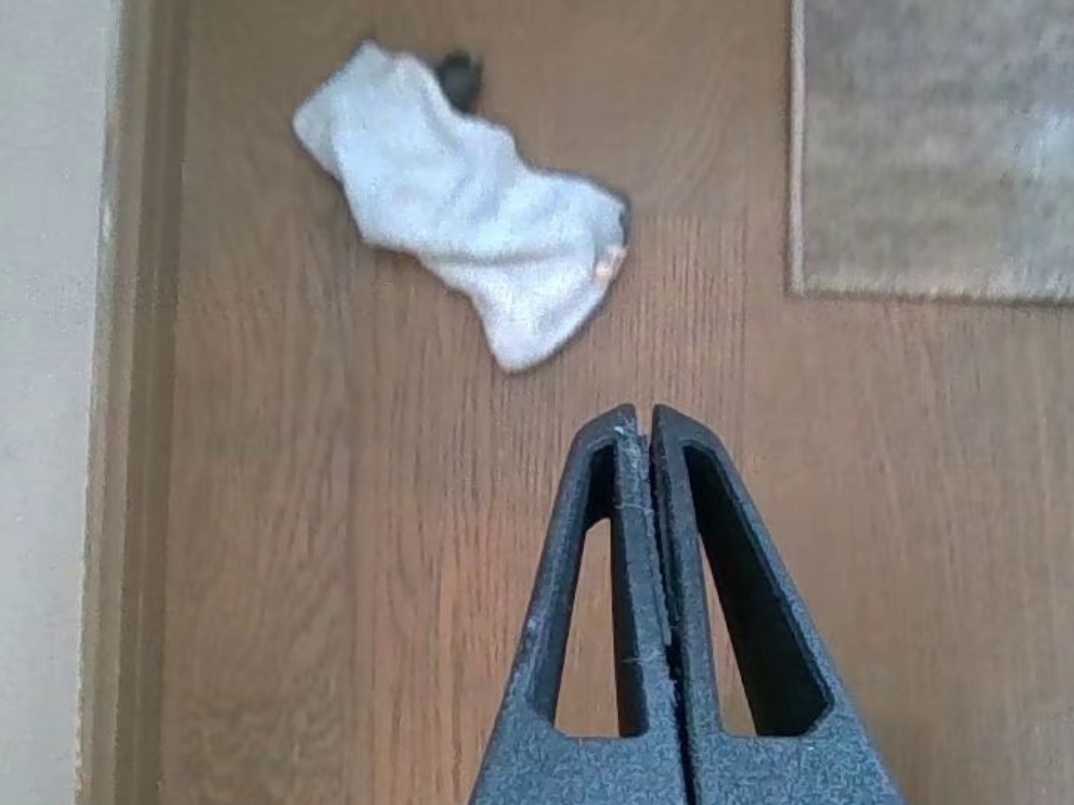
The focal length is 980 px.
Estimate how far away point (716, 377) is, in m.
0.64
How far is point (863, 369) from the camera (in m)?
0.64
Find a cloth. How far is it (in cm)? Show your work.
Location: (510, 229)
Edges: (338, 73), (592, 310)
Size in the image = √((592 − 338)² + (310 − 73)²) = 347 px
Physical size ≈ 22.2 cm
Depth = focal length × physical size / size in the image = 980 × 22.2 / 347 = 62.7 cm
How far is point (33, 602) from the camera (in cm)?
49.9
